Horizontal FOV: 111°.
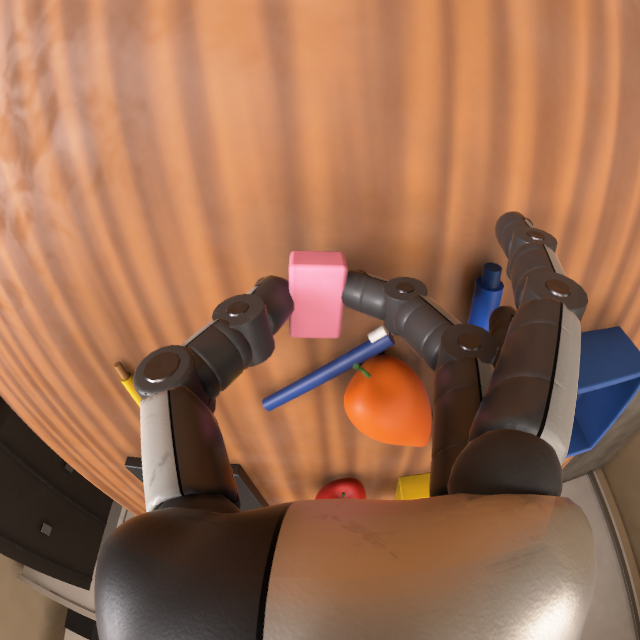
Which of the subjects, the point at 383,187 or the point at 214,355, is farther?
the point at 383,187

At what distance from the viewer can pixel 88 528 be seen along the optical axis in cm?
102.7

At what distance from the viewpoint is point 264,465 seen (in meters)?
0.295

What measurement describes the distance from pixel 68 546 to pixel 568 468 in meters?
3.922

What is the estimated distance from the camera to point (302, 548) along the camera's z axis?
0.095ft

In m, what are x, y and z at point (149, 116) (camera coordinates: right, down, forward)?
(-0.075, -0.090, 0.112)

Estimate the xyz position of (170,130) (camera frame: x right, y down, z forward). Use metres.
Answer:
(-0.066, -0.083, 0.118)

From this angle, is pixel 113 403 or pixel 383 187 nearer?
pixel 383 187

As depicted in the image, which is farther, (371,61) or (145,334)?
(145,334)

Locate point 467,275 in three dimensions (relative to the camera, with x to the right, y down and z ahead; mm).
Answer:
(80, -24, 164)

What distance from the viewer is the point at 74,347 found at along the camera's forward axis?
0.200 meters

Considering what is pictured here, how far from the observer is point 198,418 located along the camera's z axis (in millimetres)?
79

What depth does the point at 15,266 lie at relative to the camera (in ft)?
0.507

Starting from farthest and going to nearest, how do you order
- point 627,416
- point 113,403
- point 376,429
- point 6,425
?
1. point 627,416
2. point 6,425
3. point 113,403
4. point 376,429

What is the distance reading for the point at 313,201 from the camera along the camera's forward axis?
0.141 metres

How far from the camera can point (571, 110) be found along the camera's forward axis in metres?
0.103

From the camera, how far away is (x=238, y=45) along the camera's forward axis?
0.317 feet

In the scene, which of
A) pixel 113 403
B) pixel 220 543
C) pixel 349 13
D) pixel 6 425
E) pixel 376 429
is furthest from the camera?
pixel 6 425

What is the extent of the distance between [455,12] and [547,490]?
0.522 ft

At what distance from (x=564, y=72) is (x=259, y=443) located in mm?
329

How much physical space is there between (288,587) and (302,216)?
0.142 metres

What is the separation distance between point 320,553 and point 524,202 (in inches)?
6.74

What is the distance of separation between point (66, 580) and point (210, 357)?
1.638 metres
